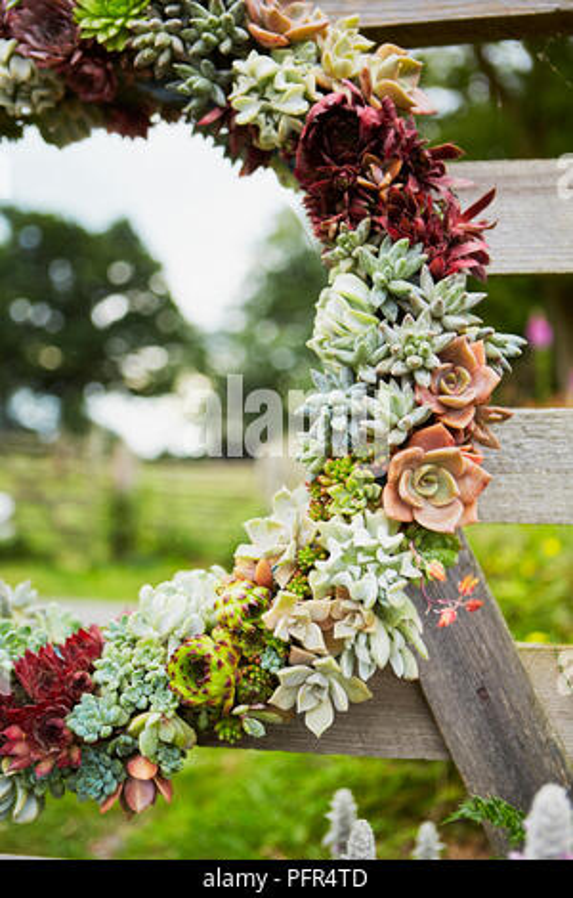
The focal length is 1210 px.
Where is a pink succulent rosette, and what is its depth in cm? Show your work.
Position in the image: (434, 482)
Endpoints: (421, 430), (447, 532)
Span in the image = sqrt((447 - 421)^2 + (532 - 430)^2) = 105 px
Real span: about 7.8 cm
Depth = focal length * real span / span in the image = 1210 * 7.8 / 105 = 89.9 cm
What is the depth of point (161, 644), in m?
0.963
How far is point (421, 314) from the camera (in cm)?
91.3
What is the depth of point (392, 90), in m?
0.939
